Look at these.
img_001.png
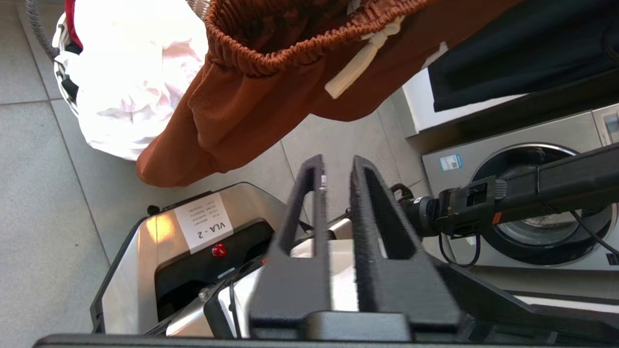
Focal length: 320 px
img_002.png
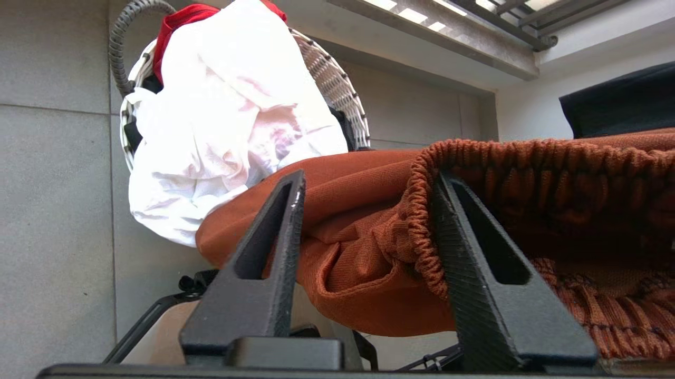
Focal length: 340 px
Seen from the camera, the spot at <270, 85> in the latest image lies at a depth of 46.5 cm.
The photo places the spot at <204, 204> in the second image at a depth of 46.0 cm.
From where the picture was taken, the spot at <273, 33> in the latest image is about 47.0 cm away.
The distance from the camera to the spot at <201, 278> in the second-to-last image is 66.9 cm.
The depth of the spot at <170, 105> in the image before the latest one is 56.5 cm.
